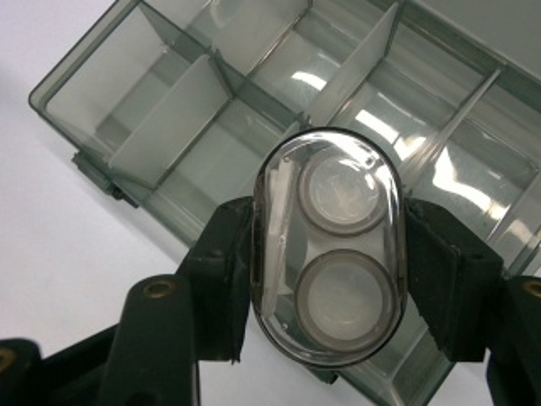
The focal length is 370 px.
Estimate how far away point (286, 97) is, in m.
0.19
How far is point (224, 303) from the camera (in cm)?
6.7
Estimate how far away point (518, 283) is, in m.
0.07
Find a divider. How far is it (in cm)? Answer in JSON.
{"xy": [354, 71], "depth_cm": 15.8}
